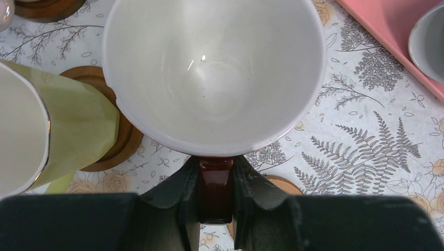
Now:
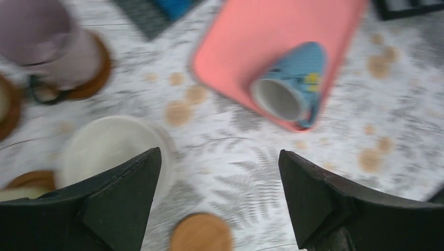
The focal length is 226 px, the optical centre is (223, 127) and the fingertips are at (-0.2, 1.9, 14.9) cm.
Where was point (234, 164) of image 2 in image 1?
[341, 128]
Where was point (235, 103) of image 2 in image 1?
[373, 42]
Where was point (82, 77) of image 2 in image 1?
out of view
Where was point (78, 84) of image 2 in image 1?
out of view
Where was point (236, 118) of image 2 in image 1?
[367, 66]
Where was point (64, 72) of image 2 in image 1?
out of view
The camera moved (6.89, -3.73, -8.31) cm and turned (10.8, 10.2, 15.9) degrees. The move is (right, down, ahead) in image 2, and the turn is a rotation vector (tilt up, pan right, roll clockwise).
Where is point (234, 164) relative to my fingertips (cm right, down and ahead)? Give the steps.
Same point in image 1: (341, 128)
Lens distortion: small
Without the rotation = (341, 128) rotated by (-10.8, -10.2, -15.9) degrees = (296, 144)
Shift in x = 296 - 234 = 62 px
Pixels from centre = 296 - 223 = 73 px
Depth = (focal length · move right - pixels from centre · move ahead) / shift = (226 · 6.89 - 73 · (-8.31)) / 62 = (1557.14 - (-606.63)) / 62 = 2163.77 / 62 = 34.9 cm
Right of the camera = (x - centre x) · depth / focal length = (234 - 223) · 34.9 / 226 = 1.7 cm
Down from the camera = (y - centre y) · depth / focal length = (164 - 127) · 34.9 / 226 = 5.7 cm
From the fingertips = (right, down, depth) - fingertips = (1.7, 5.7, 34.9) - (-0.2, 1.9, 14.9) = (1.9, 3.8, 20.0) cm
Between the fingers? no
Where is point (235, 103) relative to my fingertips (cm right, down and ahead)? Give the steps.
Same point in image 1: (373, 42)
Lens distortion: small
Without the rotation = (373, 42) rotated by (-10.8, -10.2, -15.9) degrees = (296, 65)
Shift in x = 296 - 235 = 61 px
Pixels from centre = 296 - 223 = 73 px
Depth = (focal length · move right - pixels from centre · move ahead) / shift = (226 · 6.89 - 73 · (-8.31)) / 61 = (1557.14 - (-606.63)) / 61 = 2163.77 / 61 = 35.5 cm
Right of the camera ≈ 2.0 cm
Down from the camera ≈ -3.9 cm
From the fingertips = (right, down, depth) - fingertips = (2.0, -3.9, 35.5) - (-0.2, 1.9, 14.9) = (2.2, -5.8, 20.6) cm
Between the fingers? no
